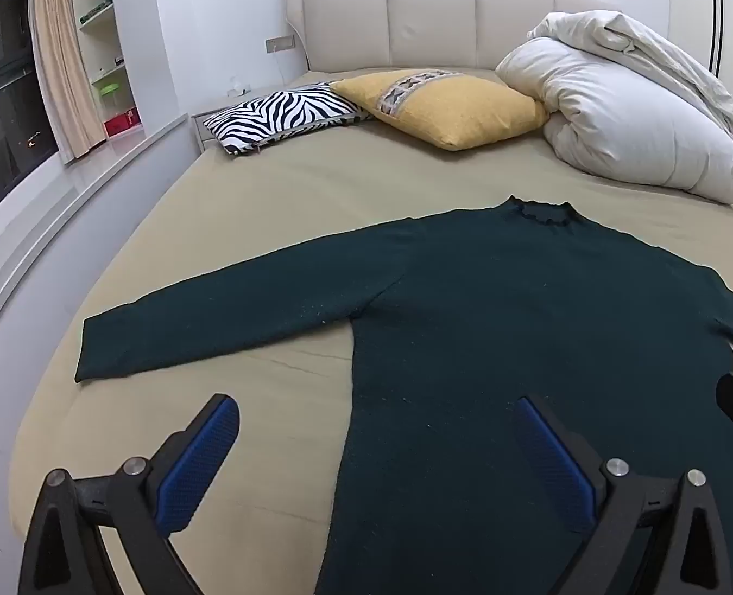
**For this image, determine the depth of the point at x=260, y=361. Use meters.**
0.282 meters

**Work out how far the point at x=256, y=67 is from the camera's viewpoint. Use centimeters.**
166.0 centimeters

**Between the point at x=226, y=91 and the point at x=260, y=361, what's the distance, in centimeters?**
214.7 centimeters

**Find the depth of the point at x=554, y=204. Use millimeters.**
436 millimeters

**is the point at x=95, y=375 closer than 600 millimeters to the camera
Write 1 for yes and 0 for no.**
1

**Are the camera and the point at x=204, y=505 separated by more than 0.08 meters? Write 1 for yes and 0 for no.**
1

